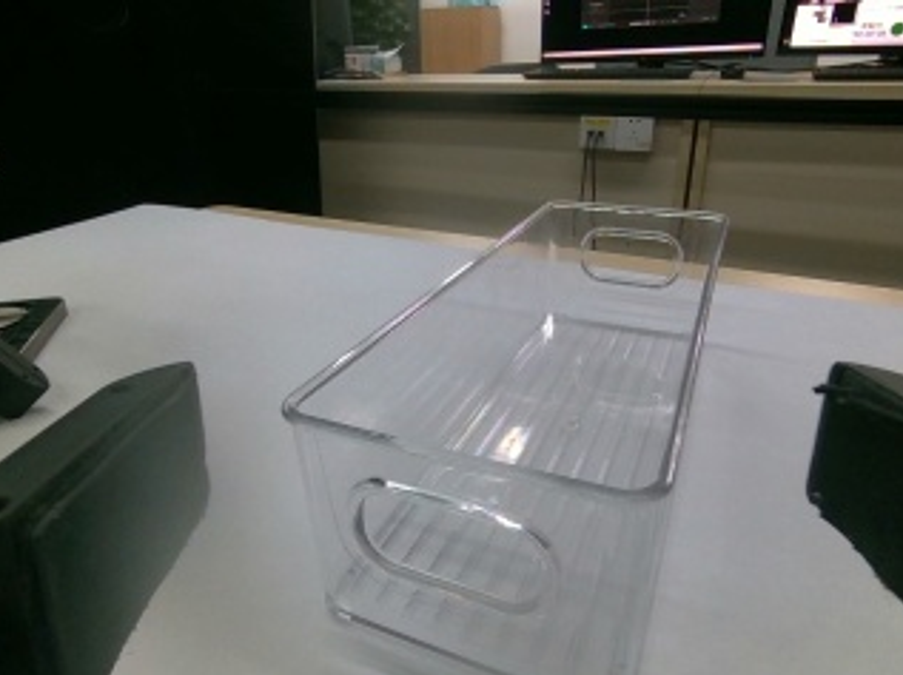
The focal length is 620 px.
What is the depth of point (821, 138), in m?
1.28
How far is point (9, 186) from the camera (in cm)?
106.1
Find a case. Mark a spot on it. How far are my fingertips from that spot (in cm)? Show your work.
Where the fingertips would meet: at (497, 388), depth: about 11.2 cm
Case: at (488, 425), depth: about 28.4 cm
Ahead = object depth - fingertip depth = 28.4 - 11.2 = 17.2 cm
Right of the fingertips: about 1.0 cm
Down from the fingertips: about 3.0 cm
Total distance = sqrt(ahead^2 + right^2 + down^2) = sqrt(17.2^2 + 1.0^2 + 3.0^2) = 17.5 cm
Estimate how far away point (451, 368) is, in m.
0.26
